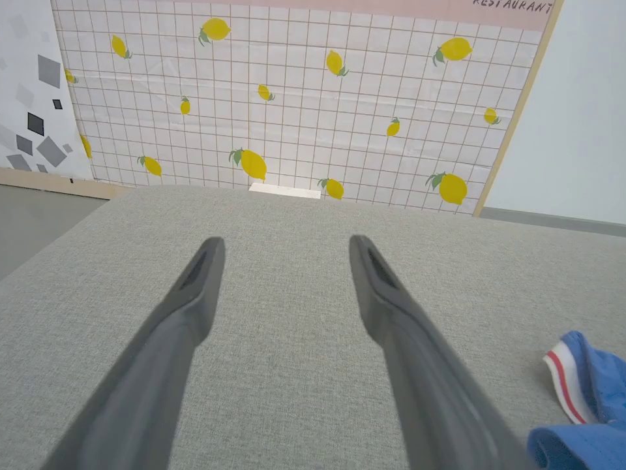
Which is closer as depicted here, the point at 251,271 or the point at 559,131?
the point at 251,271

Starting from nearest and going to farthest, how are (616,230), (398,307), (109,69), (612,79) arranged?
1. (398,307)
2. (109,69)
3. (612,79)
4. (616,230)

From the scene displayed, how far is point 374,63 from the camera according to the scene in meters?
0.711

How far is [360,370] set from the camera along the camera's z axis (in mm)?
226

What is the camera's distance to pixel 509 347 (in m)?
0.260

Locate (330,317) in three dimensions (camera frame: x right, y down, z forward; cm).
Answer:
(1.4, 6.6, 26.2)

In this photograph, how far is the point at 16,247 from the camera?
2.377 ft

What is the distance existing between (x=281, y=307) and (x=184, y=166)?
2.427 ft

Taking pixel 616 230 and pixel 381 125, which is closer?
pixel 381 125

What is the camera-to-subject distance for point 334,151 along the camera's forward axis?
0.824 metres

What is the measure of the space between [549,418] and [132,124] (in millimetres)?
972

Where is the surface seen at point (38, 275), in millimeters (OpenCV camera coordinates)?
(-261, 40, 272)

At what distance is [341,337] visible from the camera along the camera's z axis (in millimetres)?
247

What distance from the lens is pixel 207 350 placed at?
0.225m

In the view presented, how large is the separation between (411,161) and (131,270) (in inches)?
28.14

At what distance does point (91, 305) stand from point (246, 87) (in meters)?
0.652

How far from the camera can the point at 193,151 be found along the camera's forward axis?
0.845 m
